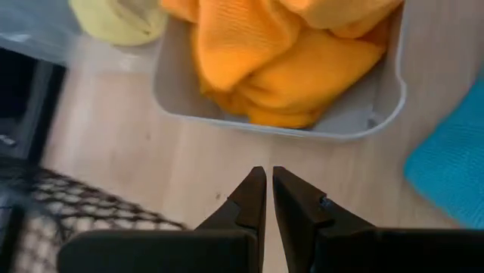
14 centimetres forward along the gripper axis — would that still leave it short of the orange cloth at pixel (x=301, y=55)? no
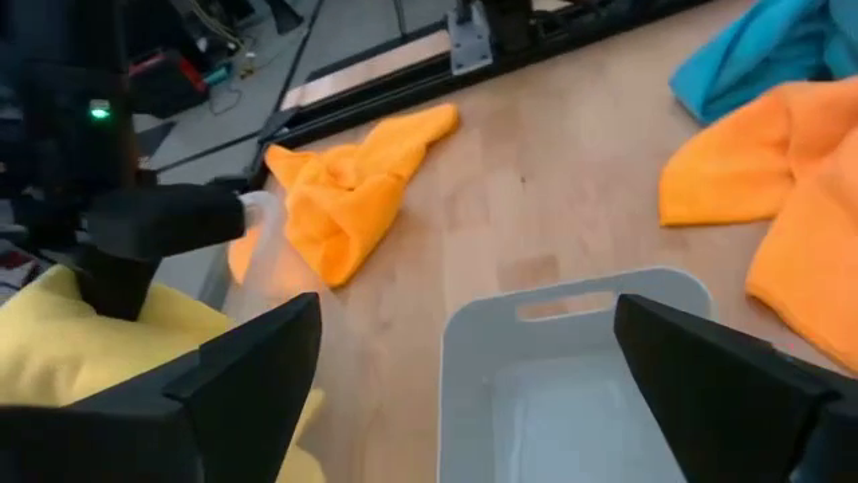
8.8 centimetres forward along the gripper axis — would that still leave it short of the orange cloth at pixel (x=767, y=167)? yes
